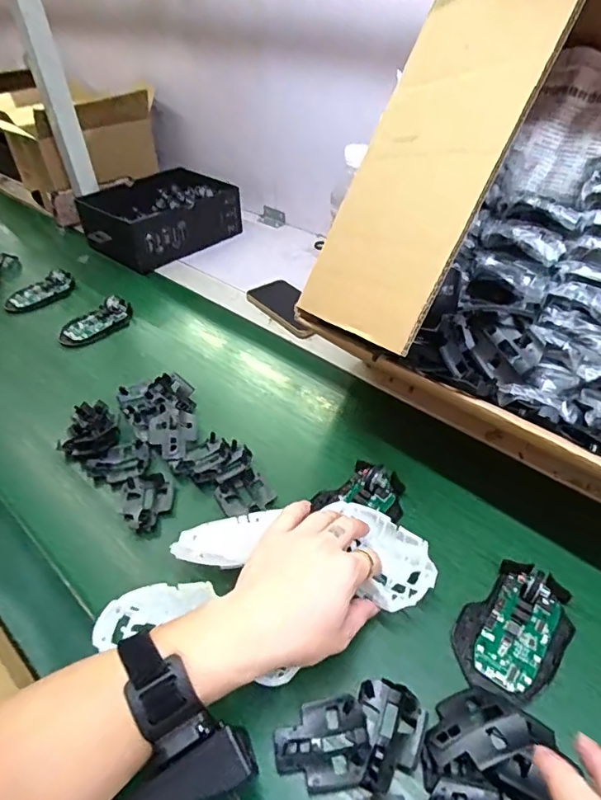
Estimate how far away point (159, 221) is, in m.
0.915
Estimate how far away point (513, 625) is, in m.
0.389
